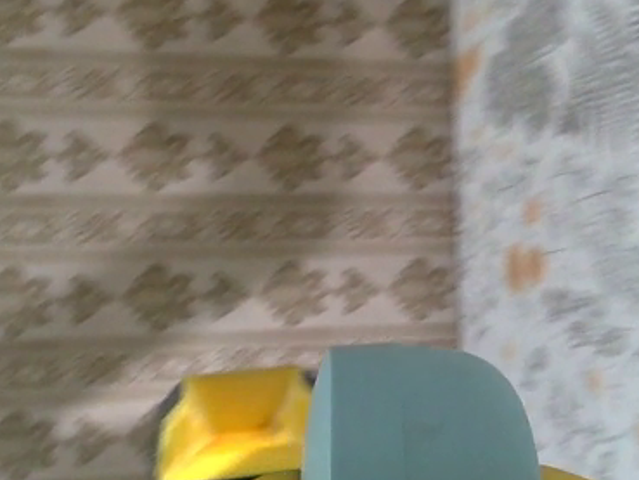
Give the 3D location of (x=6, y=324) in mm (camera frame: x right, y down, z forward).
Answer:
(-302, 83, 697)

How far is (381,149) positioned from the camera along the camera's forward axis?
72.8cm

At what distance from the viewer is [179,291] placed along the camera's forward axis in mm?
711

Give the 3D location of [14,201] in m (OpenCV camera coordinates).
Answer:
(-0.293, -0.037, 0.697)

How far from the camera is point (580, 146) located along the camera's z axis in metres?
0.393

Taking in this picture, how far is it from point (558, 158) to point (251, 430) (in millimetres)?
314

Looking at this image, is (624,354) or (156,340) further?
(156,340)

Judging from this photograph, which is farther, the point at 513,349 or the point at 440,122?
the point at 440,122

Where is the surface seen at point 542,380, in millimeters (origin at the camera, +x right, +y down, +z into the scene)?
(155, 98, 455)

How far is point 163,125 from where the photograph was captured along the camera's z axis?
70.9 centimetres

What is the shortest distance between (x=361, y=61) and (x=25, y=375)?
46.3 centimetres

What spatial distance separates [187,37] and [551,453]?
0.528m

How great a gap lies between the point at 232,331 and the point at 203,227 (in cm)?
11.1

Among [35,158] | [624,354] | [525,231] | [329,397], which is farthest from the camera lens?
[35,158]

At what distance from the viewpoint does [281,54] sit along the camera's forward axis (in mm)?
718

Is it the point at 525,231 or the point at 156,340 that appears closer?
the point at 525,231

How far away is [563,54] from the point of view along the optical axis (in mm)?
415

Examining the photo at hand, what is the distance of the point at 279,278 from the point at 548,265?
0.338 metres

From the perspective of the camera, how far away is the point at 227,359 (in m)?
0.716

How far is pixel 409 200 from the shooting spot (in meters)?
0.730

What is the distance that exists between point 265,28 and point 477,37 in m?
0.238

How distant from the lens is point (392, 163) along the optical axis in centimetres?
72.9

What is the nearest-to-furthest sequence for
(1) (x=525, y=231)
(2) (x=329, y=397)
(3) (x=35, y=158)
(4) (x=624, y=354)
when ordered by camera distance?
(2) (x=329, y=397), (4) (x=624, y=354), (1) (x=525, y=231), (3) (x=35, y=158)
